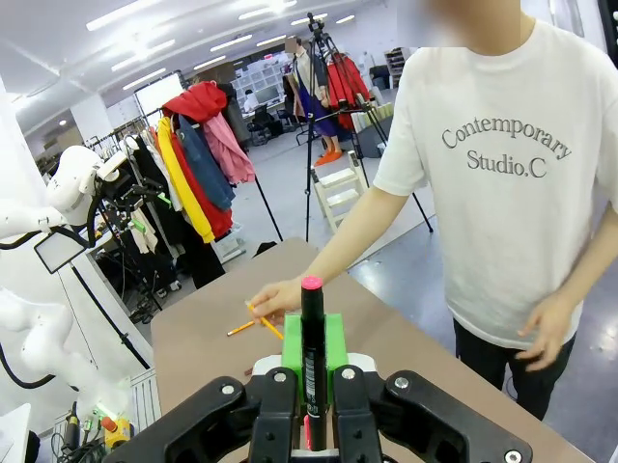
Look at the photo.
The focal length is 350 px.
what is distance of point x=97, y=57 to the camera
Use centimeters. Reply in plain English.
The estimated depth of point x=97, y=57 from the camera is 359.2 cm.
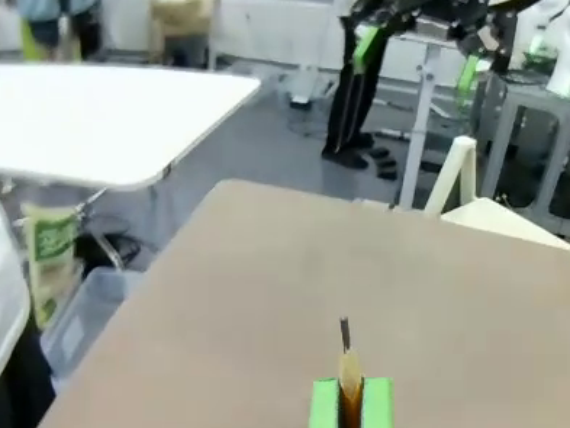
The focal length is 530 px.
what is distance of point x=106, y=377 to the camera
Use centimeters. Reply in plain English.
The estimated depth of point x=106, y=377 from the camera is 51.0 cm.
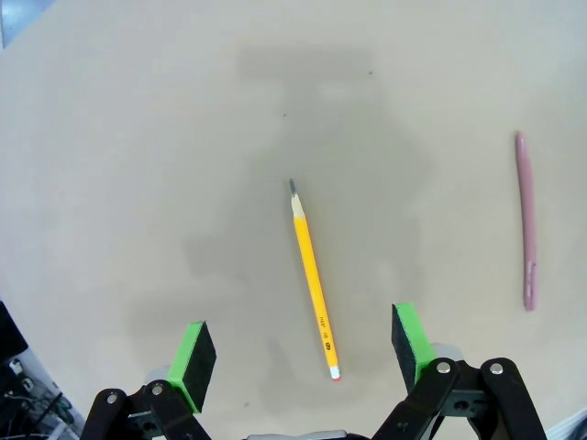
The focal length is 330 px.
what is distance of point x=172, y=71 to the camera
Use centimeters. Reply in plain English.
The estimated depth of point x=172, y=71 from the camera is 18.6 cm.
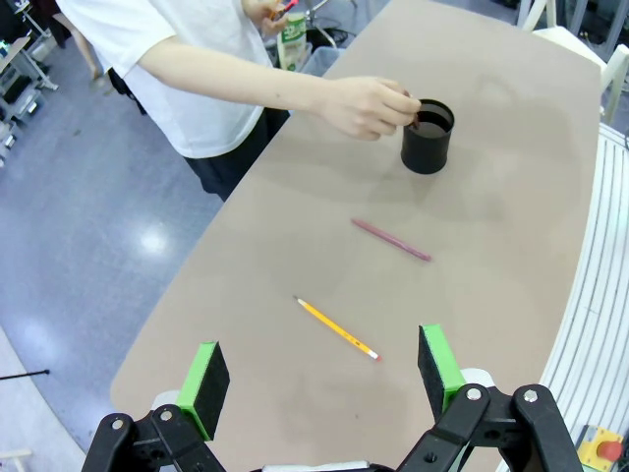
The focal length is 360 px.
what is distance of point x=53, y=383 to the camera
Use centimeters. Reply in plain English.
The estimated depth of point x=53, y=383 from the camera is 158.1 cm.
